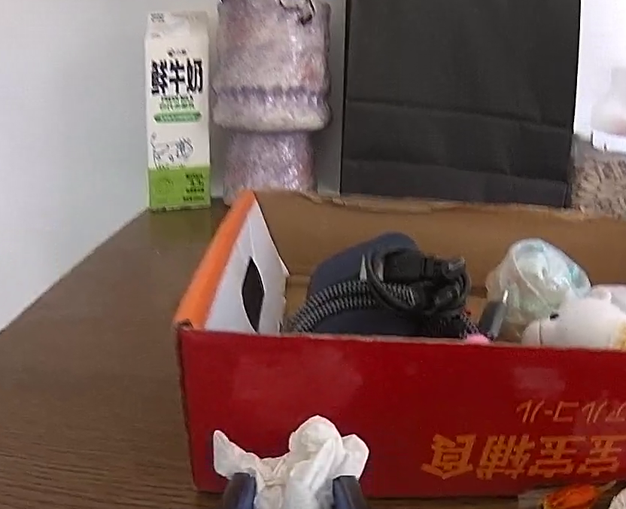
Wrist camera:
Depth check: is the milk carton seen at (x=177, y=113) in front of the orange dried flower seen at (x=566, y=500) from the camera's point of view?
no
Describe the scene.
An open red cardboard box sits on a dark wooden surface, holding a dark blue item, a bundled black cable, a crumpled clear plastic bag and a white object. Behind it are a green-and-white milk carton, a plastic-wrapped purplish object and a large black panel or bag. In front, a crumpled white tissue is at the gripper's tips.
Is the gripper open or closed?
The gripper is partly open, with the white tissue between its tips.
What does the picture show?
It shows a gripper with a crumpled white tissue in front of an open red box of assorted items on a dark wooden surface.
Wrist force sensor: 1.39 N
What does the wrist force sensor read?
The wrist force sensor reads 1.39 N.
